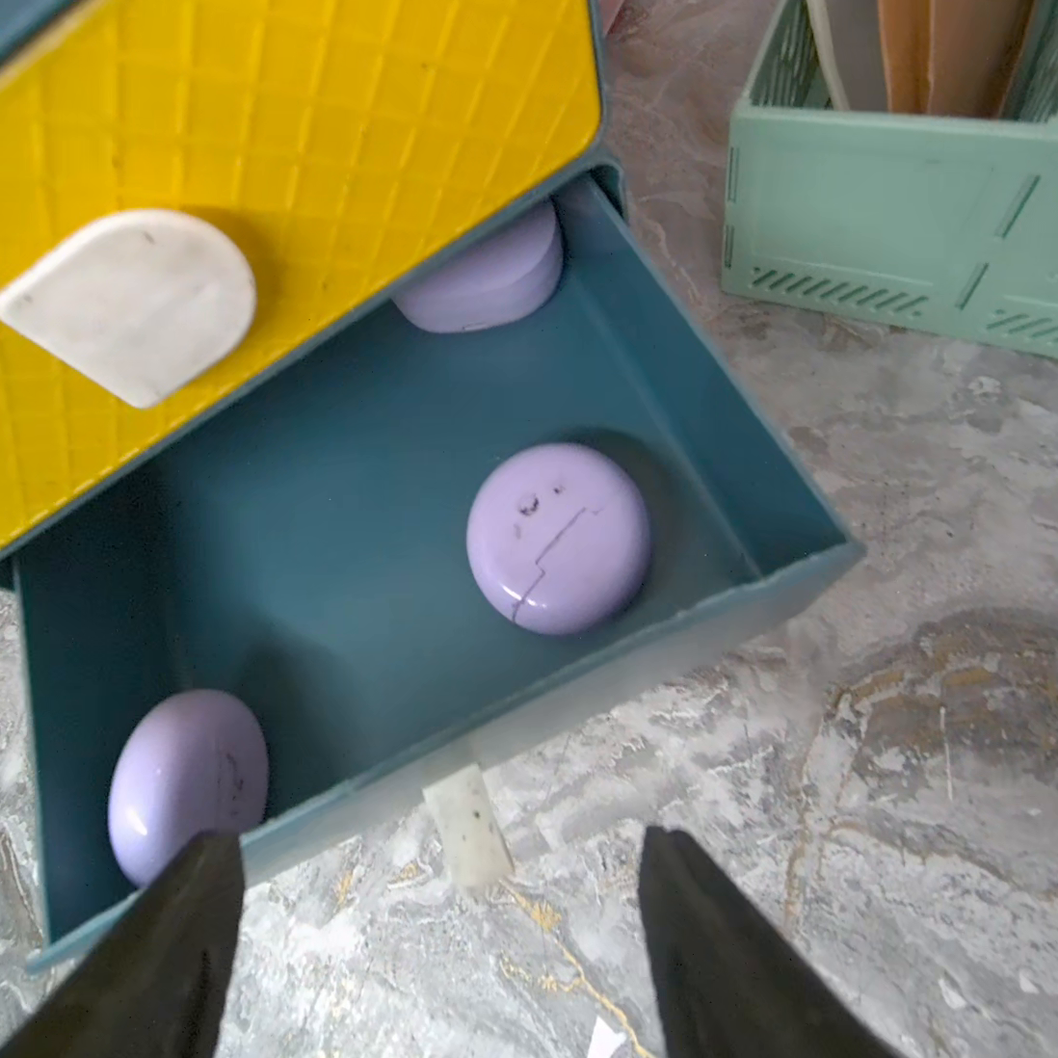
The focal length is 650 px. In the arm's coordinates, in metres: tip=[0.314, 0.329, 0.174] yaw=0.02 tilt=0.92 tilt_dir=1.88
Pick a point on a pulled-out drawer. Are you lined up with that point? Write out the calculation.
Pulled-out drawer: at (305, 543)
Where the gripper would land if lowered straight down: (607, 824)
Error right in the image ≈ -0.077 m
Error up in the image ≈ 0.080 m
Image right, in the arm's axes = (cos(yaw), sin(yaw)) = (cos(0.02), sin(0.02)) = (1.000, 0.020)
Image up, in the arm's axes = (-sin(yaw), cos(yaw)) = (-0.020, 1.000)
Move = error right * image right + error up * image up = -0.077 * (1.000, 0.020) + 0.080 * (-0.020, 1.000) = (-0.079, 0.078) m
New position = tip + move = (0.314, 0.329) + (-0.079, 0.078) = (0.235, 0.407) m
Length of the move = sqrt((-0.079)^2 + 0.078^2) = 0.111 m
Lined up (within 0.02 m)? 0.111 >= 0.02, so no
